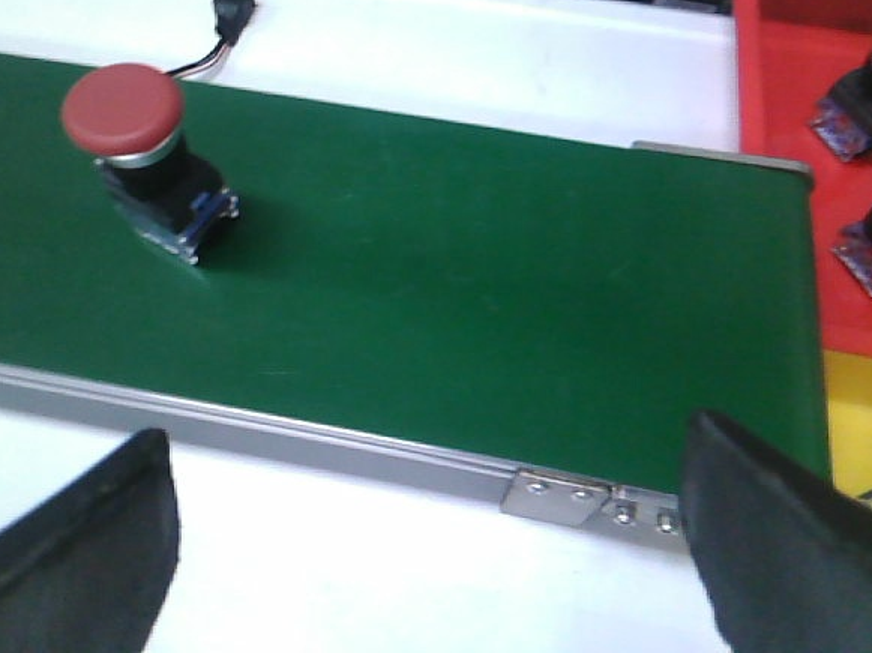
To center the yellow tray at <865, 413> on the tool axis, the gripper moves 7.8 inches right and 4.2 inches down.
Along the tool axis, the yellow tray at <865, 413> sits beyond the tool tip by 7.9 inches.
